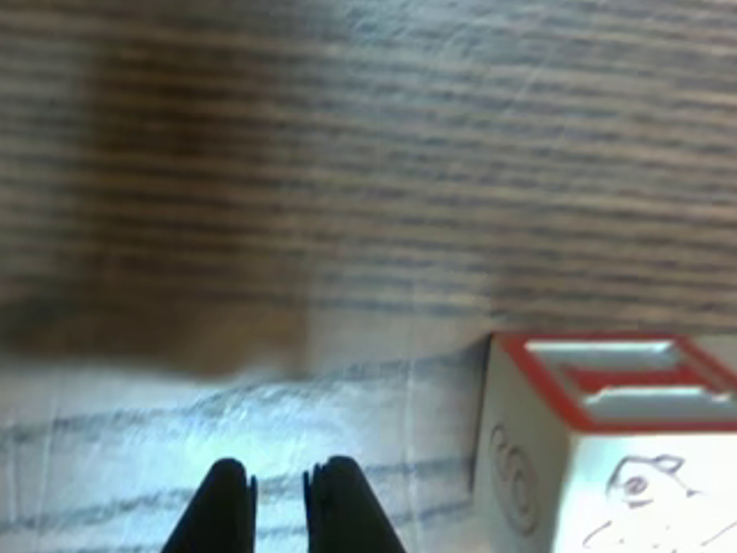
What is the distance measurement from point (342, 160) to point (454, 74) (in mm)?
19

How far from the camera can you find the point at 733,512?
0.095m

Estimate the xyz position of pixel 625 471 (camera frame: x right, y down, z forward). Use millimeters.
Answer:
(29, 22, 91)

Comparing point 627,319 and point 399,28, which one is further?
point 627,319

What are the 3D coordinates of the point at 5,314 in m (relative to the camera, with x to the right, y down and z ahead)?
(-0.052, 0.006, 0.103)

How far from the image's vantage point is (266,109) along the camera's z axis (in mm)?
100

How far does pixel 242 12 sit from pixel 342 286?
0.041 metres

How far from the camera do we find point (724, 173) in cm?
11.5

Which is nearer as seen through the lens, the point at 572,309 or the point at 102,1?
the point at 102,1

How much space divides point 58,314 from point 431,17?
6.7 centimetres

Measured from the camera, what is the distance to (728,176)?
0.377 feet

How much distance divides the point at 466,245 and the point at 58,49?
0.063 m

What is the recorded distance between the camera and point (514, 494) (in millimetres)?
106

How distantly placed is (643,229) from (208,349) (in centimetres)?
6.6

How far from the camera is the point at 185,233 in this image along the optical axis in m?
0.104

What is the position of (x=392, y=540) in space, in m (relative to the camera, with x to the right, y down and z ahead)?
(0.002, 0.025, 0.075)

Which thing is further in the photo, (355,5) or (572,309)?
(572,309)

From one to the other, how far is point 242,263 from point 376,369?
26 mm

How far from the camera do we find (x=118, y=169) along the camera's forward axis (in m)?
0.099

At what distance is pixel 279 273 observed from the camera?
0.354 ft

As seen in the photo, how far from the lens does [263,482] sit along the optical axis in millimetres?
119
